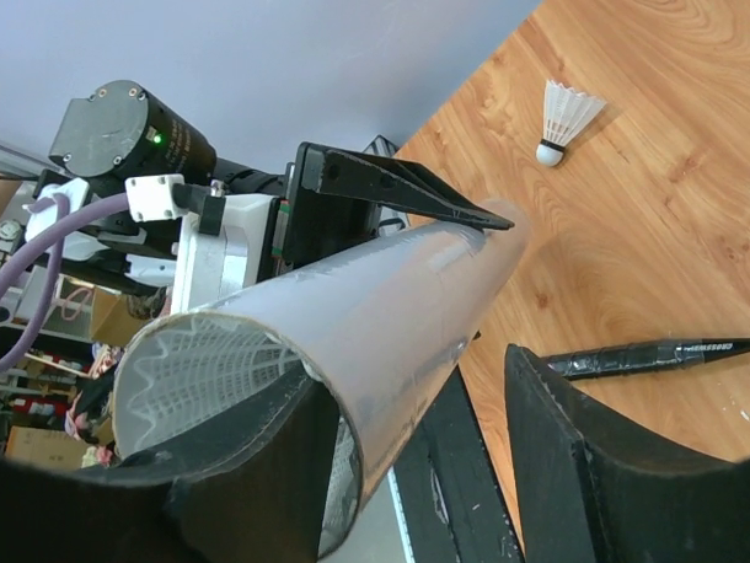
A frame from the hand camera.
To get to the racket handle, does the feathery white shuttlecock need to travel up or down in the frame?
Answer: down
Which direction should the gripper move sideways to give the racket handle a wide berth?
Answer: left
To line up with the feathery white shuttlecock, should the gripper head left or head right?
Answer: right
